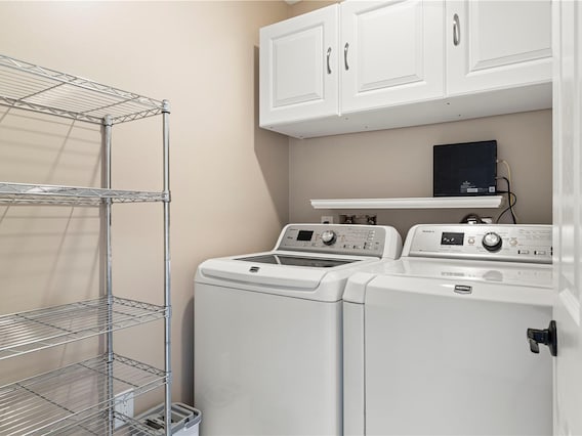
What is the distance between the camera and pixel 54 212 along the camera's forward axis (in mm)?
1389

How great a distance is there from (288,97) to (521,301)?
1468 millimetres

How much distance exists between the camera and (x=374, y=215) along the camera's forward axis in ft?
7.43

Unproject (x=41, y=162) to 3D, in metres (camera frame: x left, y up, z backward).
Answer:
(0.86, 0.19, -1.35)

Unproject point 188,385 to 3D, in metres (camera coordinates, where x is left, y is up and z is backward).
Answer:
(0.49, -0.80, -1.88)

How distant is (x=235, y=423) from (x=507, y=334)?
1.10 m

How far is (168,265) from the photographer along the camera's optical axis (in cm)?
147

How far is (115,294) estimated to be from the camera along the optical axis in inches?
62.4

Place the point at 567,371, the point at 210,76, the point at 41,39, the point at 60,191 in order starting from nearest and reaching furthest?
the point at 567,371 < the point at 60,191 < the point at 41,39 < the point at 210,76

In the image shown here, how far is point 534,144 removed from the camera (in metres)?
1.83

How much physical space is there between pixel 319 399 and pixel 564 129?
1.07 meters

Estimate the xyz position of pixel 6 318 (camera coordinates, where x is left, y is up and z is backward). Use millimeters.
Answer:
(904, -321, -1257)

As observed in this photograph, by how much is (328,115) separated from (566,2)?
4.29 feet

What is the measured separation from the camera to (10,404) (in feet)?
4.19

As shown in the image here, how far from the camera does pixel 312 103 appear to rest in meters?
1.99

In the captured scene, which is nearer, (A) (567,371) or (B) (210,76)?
(A) (567,371)

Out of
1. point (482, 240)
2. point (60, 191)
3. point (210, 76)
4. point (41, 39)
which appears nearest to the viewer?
point (60, 191)

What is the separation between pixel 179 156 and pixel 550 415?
166 cm

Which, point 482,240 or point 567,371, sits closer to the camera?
point 567,371

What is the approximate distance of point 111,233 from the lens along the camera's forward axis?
5.11ft

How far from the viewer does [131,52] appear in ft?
5.38

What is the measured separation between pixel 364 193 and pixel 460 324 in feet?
4.13

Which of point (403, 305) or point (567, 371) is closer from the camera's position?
point (567, 371)
